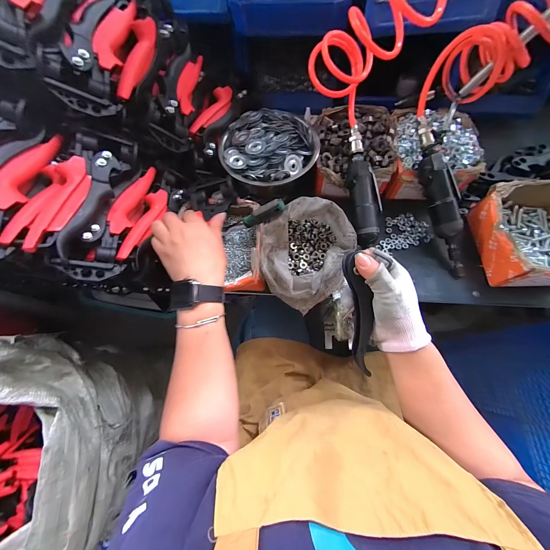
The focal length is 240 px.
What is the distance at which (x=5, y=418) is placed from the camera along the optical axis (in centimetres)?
56.3

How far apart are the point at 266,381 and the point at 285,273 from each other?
228 mm

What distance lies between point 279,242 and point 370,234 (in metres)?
0.154

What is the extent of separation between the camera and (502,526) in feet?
0.607

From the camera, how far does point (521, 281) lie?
0.362 meters

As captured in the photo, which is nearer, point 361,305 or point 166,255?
point 361,305

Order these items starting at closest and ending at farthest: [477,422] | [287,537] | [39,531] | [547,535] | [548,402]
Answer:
[287,537] < [547,535] < [477,422] < [39,531] < [548,402]

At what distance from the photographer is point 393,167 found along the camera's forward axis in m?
0.414

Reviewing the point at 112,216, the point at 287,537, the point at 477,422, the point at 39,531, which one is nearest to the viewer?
the point at 287,537

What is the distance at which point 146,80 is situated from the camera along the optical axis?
36.6 centimetres

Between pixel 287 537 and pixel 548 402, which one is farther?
pixel 548 402

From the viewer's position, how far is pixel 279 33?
416mm

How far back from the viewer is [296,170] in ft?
1.406

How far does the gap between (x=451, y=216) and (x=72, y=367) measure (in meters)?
0.767

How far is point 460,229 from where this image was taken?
39.0 cm

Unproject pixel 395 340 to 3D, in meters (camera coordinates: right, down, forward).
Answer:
(0.146, 0.079, 0.288)

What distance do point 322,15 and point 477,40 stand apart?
232mm

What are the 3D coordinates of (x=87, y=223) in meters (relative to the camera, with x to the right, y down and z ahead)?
(-0.248, -0.069, 0.316)

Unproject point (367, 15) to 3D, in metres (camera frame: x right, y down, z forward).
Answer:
(0.150, -0.418, 0.384)

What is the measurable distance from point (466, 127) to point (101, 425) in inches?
35.36

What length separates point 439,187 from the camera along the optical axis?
394mm

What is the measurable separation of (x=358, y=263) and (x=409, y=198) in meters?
0.263
